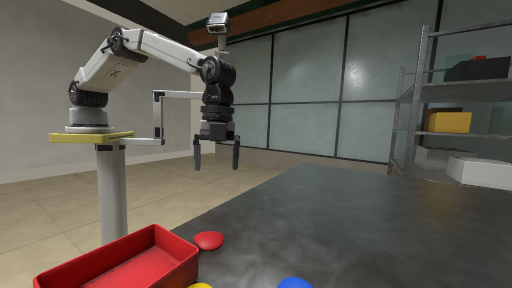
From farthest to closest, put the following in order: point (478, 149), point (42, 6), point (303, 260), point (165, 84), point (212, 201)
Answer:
point (165, 84) > point (42, 6) > point (478, 149) > point (212, 201) > point (303, 260)

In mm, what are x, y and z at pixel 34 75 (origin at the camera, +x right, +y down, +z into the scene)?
(-4399, -1360, 3572)

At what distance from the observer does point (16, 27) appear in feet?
10.967

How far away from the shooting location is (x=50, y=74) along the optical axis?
3747 millimetres

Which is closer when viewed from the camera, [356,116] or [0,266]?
[0,266]

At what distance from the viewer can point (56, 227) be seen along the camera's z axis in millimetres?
1749

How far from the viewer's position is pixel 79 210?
208.5cm

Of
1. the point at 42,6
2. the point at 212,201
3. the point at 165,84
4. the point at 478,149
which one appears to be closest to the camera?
the point at 212,201

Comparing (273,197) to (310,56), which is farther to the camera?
(310,56)

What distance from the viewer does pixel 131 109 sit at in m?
5.081

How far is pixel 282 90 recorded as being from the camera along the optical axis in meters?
4.282

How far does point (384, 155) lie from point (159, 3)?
16.976 feet

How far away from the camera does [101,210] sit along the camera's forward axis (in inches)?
31.43

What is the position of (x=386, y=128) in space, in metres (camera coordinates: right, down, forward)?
(2.379, -0.283, 3.279)

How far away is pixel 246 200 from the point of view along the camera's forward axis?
53.8cm

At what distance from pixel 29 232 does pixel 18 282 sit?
750 mm

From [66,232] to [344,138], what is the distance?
4.184m

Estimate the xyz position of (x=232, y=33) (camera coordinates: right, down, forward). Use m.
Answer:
(-0.519, -2.439, 3.970)

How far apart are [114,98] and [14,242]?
4141 millimetres

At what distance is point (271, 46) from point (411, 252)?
15.467 ft

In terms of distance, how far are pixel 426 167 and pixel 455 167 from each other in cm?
38.6

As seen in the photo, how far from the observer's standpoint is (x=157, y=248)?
0.314m

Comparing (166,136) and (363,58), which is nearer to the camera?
(363,58)
